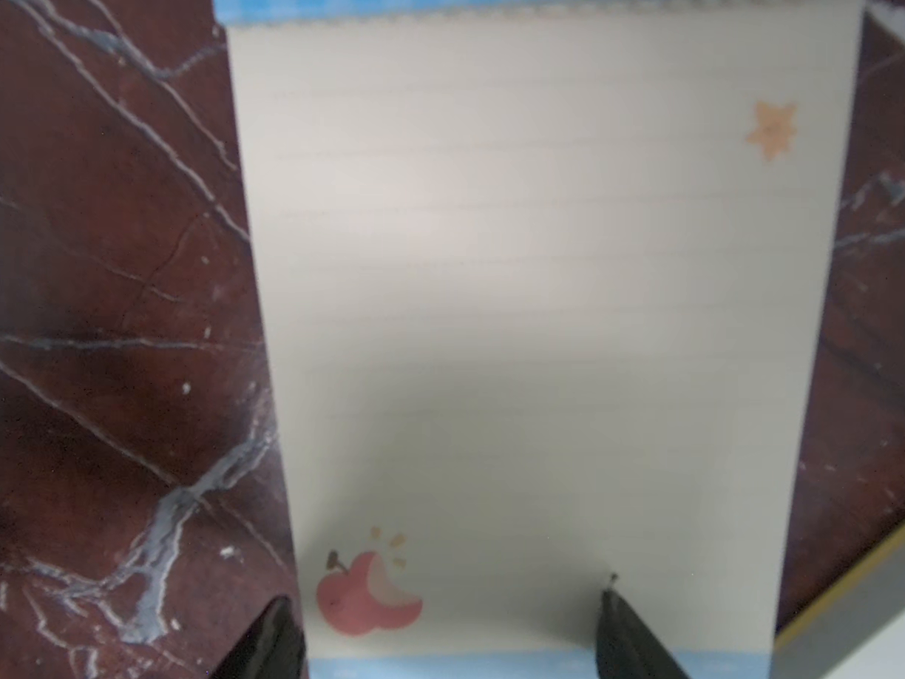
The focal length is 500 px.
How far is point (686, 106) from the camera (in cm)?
7.5
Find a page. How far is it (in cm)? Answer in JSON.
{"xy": [545, 191], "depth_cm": 7.8}
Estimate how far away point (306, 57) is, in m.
0.074
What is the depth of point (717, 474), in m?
0.089
